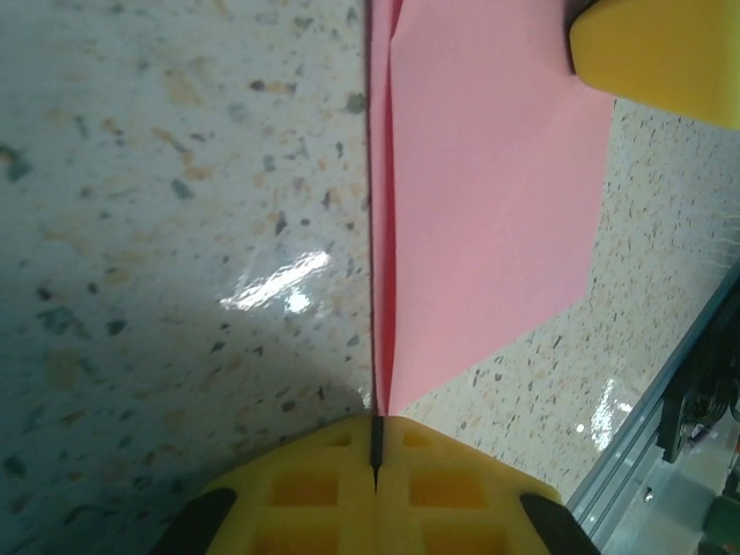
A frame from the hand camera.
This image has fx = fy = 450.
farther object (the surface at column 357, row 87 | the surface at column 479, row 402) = The surface at column 479, row 402.
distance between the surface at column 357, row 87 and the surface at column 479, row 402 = 9 cm.
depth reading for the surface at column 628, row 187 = 16 cm.
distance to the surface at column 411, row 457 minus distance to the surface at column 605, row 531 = -19 cm.
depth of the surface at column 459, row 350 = 11 cm.
